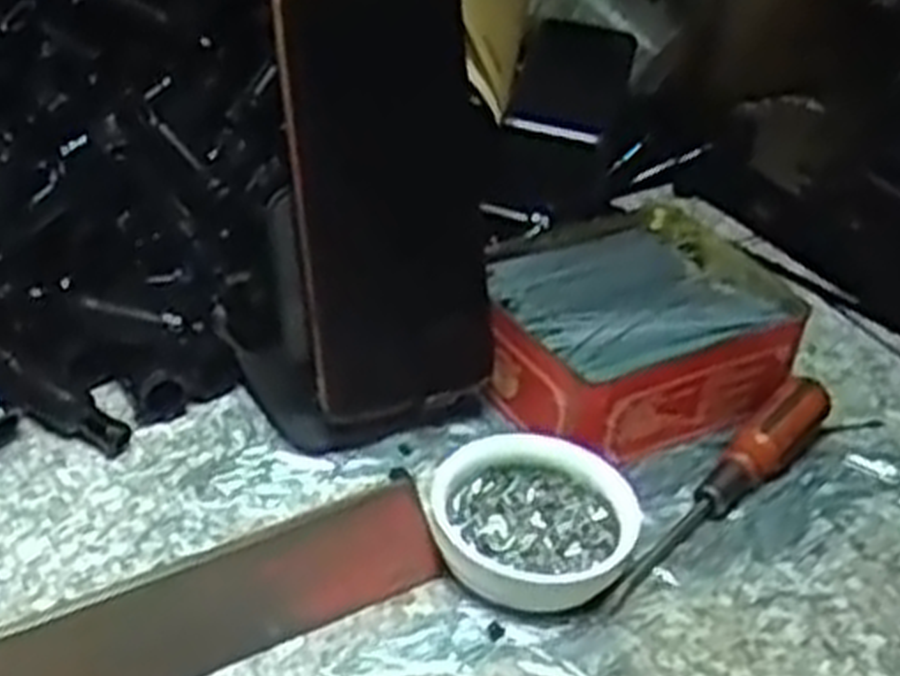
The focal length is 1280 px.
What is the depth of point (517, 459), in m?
0.45
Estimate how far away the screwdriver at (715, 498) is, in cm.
48.5
